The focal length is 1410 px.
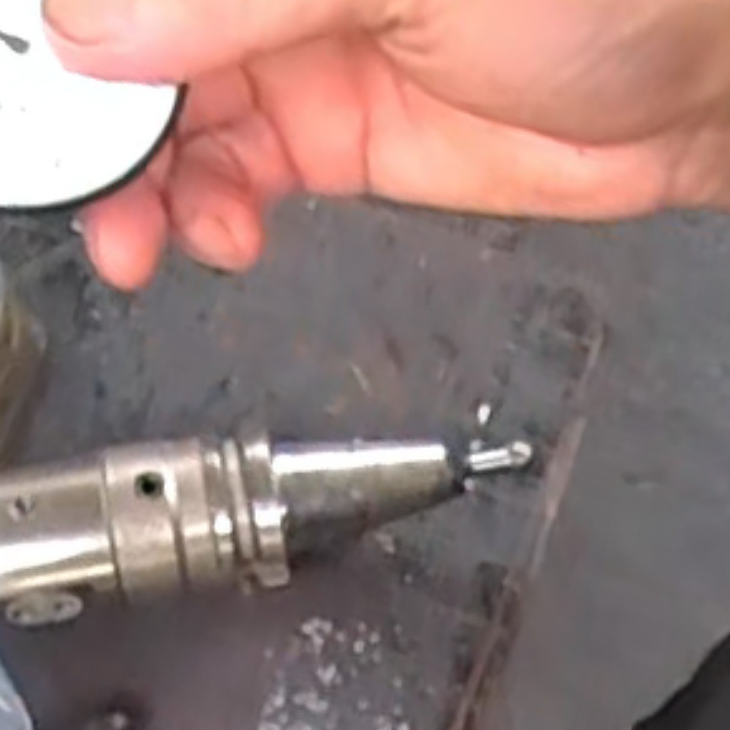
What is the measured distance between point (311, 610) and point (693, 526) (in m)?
0.87

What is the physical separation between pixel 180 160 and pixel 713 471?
3.966 ft

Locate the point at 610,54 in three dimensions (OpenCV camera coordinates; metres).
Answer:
(0.039, -0.049, 0.223)

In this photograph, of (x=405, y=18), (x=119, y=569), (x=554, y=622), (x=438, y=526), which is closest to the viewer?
(x=405, y=18)

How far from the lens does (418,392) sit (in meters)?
0.60

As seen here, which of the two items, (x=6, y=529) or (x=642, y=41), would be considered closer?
(x=642, y=41)

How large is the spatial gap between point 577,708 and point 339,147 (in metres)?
1.10

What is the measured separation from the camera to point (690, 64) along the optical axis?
0.23m

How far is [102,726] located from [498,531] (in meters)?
0.17

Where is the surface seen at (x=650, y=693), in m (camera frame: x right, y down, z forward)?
(0.260, 0.299, 1.301)

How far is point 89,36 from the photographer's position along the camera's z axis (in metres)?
0.22

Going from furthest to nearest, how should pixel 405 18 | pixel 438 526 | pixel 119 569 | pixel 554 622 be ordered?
1. pixel 554 622
2. pixel 438 526
3. pixel 119 569
4. pixel 405 18

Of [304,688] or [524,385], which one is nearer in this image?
[304,688]

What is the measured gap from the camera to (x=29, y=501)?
1.663 feet

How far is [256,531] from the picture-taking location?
52.7 centimetres

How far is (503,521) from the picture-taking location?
1.901 feet

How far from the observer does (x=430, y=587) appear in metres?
0.57

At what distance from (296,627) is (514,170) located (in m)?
0.32

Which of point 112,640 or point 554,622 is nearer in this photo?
point 112,640

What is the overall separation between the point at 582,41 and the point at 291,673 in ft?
1.23

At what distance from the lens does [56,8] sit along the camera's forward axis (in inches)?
8.73

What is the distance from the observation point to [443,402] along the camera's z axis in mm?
601

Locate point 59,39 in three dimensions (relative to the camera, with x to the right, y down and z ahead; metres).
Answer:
(-0.049, -0.052, 0.221)
